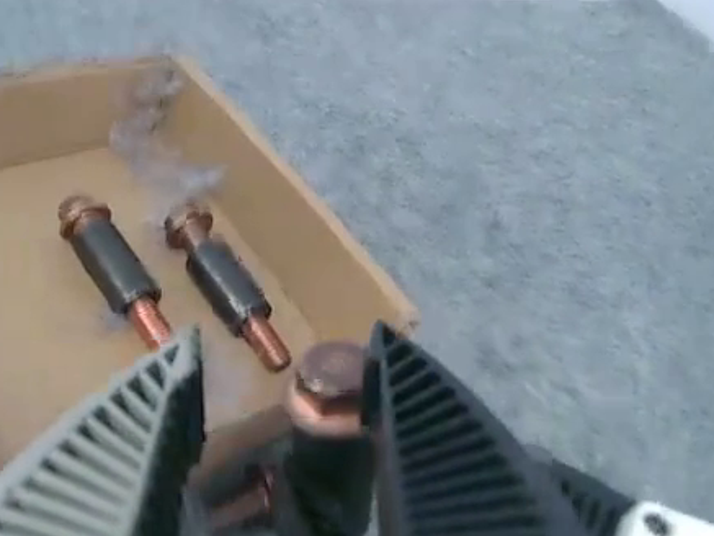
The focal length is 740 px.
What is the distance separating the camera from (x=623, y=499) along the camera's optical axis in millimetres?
146

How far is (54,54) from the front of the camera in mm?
355

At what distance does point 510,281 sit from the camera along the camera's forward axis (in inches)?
13.54

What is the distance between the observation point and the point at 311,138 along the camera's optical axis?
0.369m

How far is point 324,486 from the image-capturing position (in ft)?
0.466

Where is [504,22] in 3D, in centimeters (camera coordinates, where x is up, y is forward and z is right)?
(18.1, 55.5, 10.7)

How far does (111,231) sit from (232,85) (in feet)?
0.467

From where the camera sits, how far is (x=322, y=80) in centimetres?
41.2

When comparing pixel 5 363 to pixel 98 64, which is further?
pixel 98 64

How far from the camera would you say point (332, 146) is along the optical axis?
14.58 inches

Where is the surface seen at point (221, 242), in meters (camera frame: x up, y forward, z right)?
(0.010, 0.282, -0.052)

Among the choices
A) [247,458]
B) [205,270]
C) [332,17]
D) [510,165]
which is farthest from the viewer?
[332,17]

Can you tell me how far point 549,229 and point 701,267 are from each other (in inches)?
3.42

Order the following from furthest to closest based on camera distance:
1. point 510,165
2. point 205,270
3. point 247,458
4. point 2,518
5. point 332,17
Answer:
1. point 332,17
2. point 510,165
3. point 205,270
4. point 247,458
5. point 2,518

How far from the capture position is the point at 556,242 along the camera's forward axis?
0.377 meters

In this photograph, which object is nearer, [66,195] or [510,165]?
[66,195]

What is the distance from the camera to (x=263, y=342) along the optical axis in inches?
10.49

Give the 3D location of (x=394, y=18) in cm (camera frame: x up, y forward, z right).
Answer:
(16.7, 50.0, 2.5)

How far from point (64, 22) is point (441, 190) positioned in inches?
8.51

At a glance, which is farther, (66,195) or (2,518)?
(66,195)

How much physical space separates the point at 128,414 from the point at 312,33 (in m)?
0.381

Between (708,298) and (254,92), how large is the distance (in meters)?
0.252

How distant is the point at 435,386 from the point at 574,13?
1.859 feet
